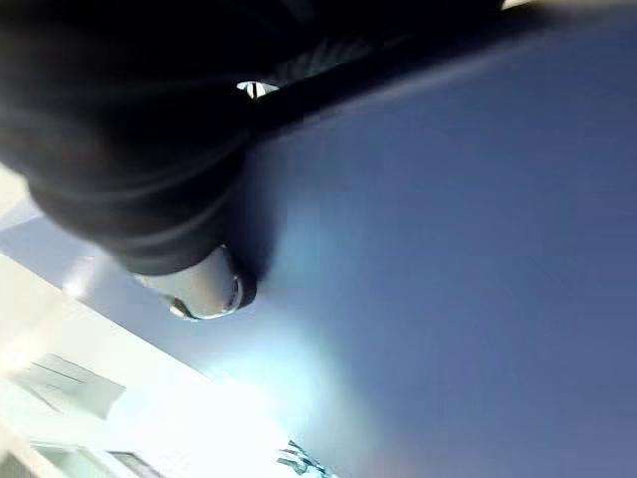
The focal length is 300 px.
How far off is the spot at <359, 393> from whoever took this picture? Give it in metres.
Approx. 0.112 m.
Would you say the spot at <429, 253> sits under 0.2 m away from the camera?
Yes.
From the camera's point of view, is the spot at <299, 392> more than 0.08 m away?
Yes.
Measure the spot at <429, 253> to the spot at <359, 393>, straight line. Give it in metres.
Approx. 0.074 m.
